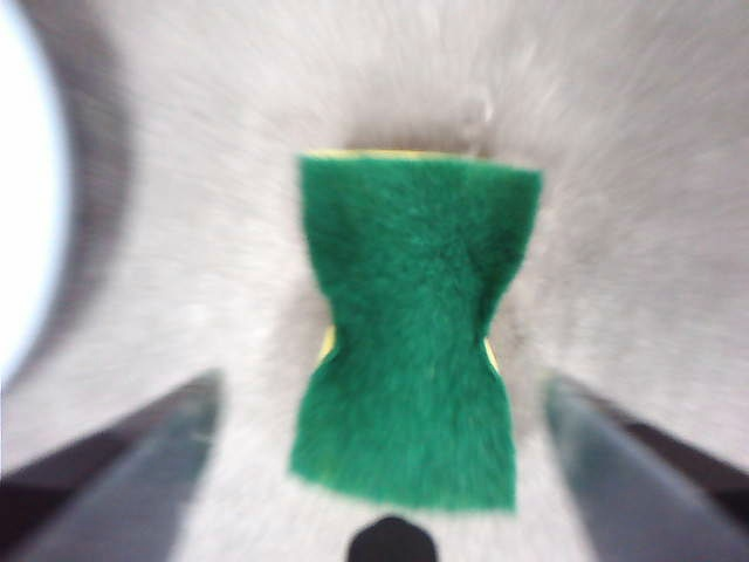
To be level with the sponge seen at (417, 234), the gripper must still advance 1 inch.
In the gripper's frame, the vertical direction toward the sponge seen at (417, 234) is up.
